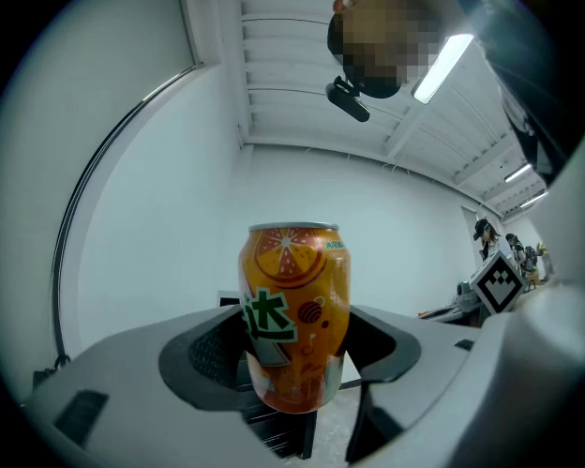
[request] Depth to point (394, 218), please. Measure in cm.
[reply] 161.8 cm.
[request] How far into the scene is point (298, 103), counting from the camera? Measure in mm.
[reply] 1255 mm.
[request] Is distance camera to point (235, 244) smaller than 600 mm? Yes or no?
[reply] No.
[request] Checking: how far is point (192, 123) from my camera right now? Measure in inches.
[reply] 25.3 in.
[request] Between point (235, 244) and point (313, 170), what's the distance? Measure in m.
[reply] 1.260 m.
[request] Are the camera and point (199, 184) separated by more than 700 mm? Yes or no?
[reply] Yes.
